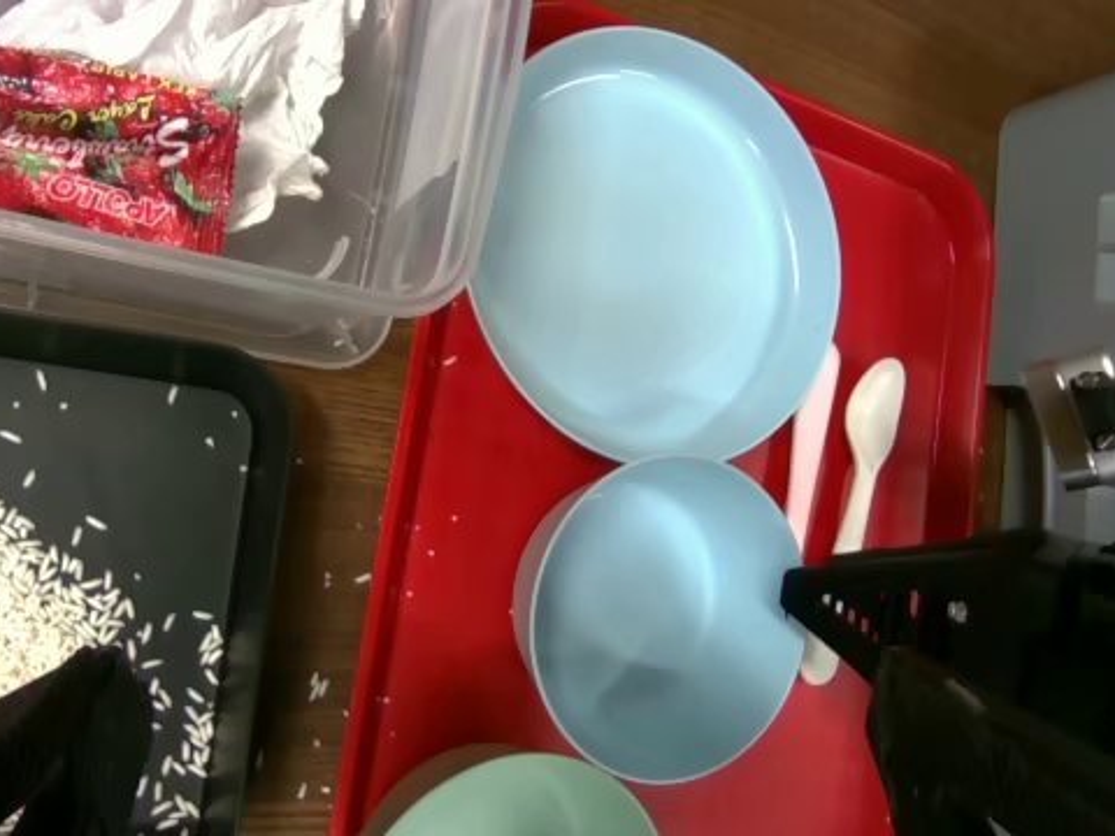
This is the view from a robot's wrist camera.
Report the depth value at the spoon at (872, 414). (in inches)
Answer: Around 14.2 inches.
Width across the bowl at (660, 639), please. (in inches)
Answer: 4.5 inches wide.
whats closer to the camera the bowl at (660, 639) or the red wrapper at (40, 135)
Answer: That's the red wrapper.
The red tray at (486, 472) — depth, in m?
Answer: 0.299 metres from the camera.
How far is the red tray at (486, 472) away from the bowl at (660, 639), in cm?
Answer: Close to 10.2 centimetres.
